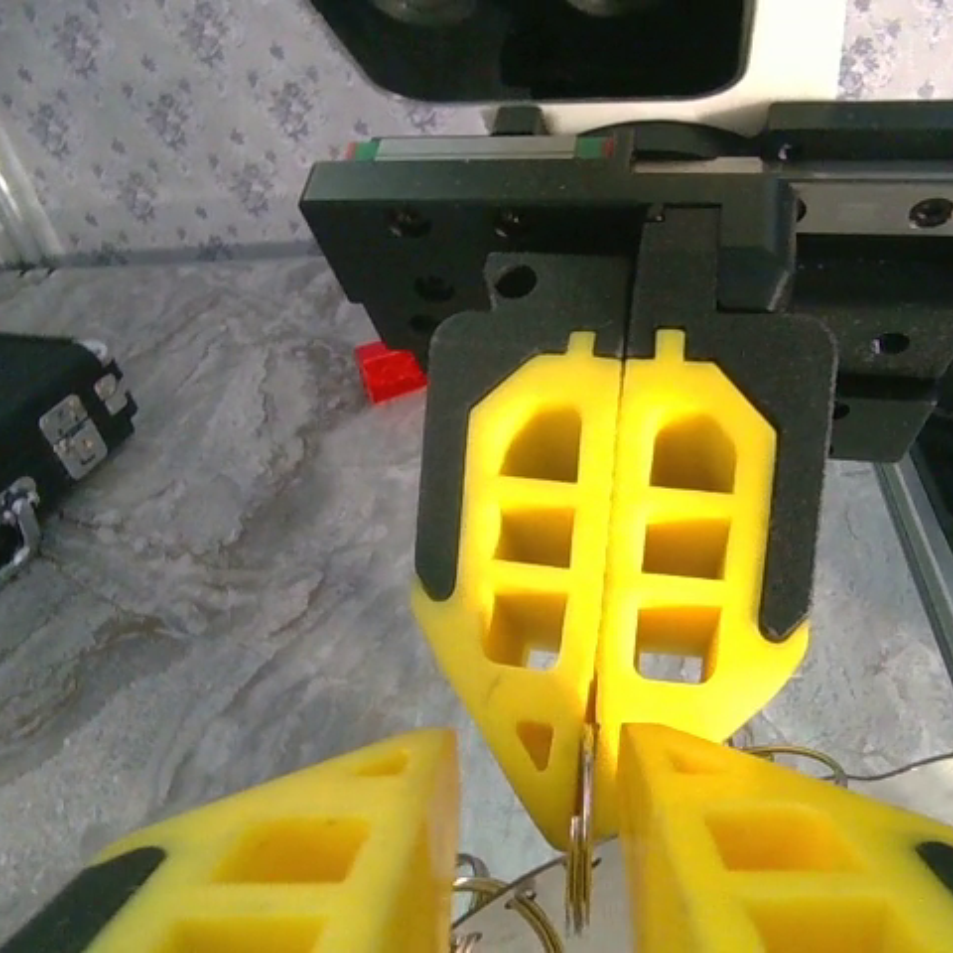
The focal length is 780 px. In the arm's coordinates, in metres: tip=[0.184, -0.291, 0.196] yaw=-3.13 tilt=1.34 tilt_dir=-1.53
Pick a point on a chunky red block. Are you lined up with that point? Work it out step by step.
Chunky red block: pixel (392, 376)
Spot straight below the gripper: (538, 789)
Gap right in the image ≈ -0.104 m
Gap up in the image ≈ 0.361 m
Image right, in the arm's axes = (cos(yaw), sin(yaw)) = (cos(-3.13), sin(-3.13)) = (-1.000, -0.012)
Image up, in the arm's axes = (-sin(yaw), cos(yaw)) = (0.012, -1.000)
Move = gap right × image right + gap up × image up = -0.104 × (-1.000, -0.012) + 0.361 × (0.012, -1.000) = (0.108, -0.360) m
Goal = tip + move = (0.184, -0.291) + (0.108, -0.360) = (0.292, -0.651) m
Distance to move = √(0.108² + (-0.360)²) = 0.376 m
Lined up (within 0.02 m)? 0.376 ≥ 0.02, so no
